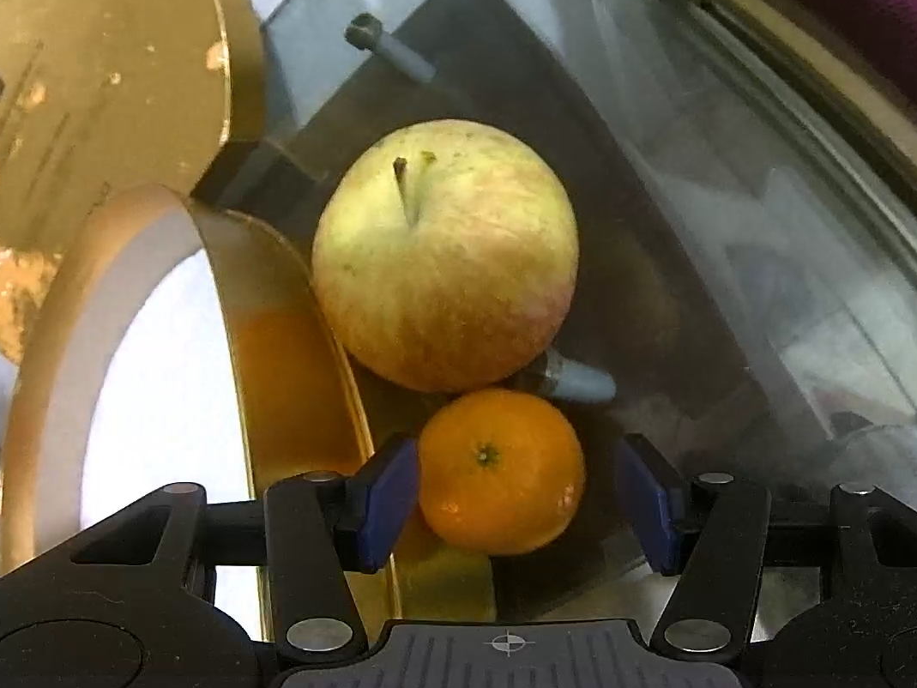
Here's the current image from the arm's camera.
The true width of the apple at (447, 237) is 7.2 cm.
In this image, the depth of the apple at (447, 237) is roughly 15.4 cm.
